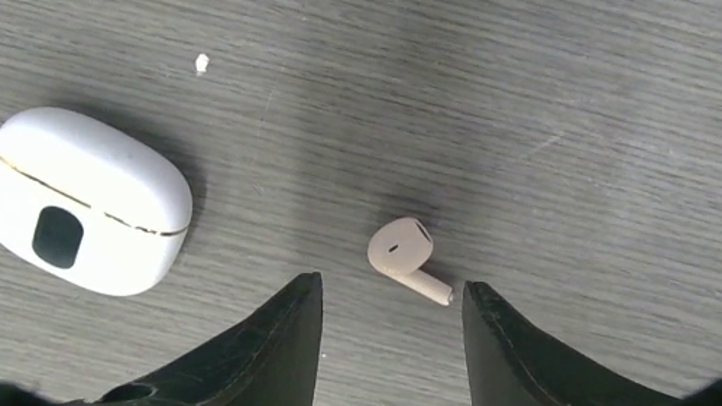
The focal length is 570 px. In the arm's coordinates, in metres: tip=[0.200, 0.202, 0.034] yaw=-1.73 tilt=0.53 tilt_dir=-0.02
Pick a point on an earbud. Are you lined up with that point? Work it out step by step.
Earbud: at (402, 244)
Going straight down, the gripper lands at: (394, 273)
Gap right in the picture: about 0.002 m
Gap up in the picture: about 0.007 m
Picture right, in the arm's axes = (cos(yaw), sin(yaw)) = (cos(-1.73), sin(-1.73)) = (-0.159, -0.987)
Picture up, in the arm's axes = (-sin(yaw), cos(yaw)) = (0.987, -0.159)
Move = gap right * picture right + gap up * picture up = 0.002 * (-0.159, -0.987) + 0.007 * (0.987, -0.159) = (0.007, -0.003) m
Goal = tip + move = (0.200, 0.202) + (0.007, -0.003) = (0.207, 0.199) m
Length of the move = sqrt(0.007^2 + (-0.003)^2) = 0.008 m
Lined up (within 0.02 m)? 0.008 < 0.02, so yes
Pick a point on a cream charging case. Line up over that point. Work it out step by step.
Cream charging case: at (81, 198)
Going straight down, the gripper lands at: (394, 273)
Gap right in the picture: about -0.078 m
Gap up in the picture: about 0.025 m
Picture right, in the arm's axes = (cos(yaw), sin(yaw)) = (cos(-1.73), sin(-1.73)) = (-0.159, -0.987)
Picture up, in the arm's axes = (-sin(yaw), cos(yaw)) = (0.987, -0.159)
Move = gap right * picture right + gap up * picture up = -0.078 * (-0.159, -0.987) + 0.025 * (0.987, -0.159) = (0.037, 0.073) m
Goal = tip + move = (0.200, 0.202) + (0.037, 0.073) = (0.237, 0.275) m
Length of the move = sqrt(0.037^2 + 0.073^2) = 0.082 m
Lined up before moving (within 0.02 m)? 0.082 >= 0.02, so no
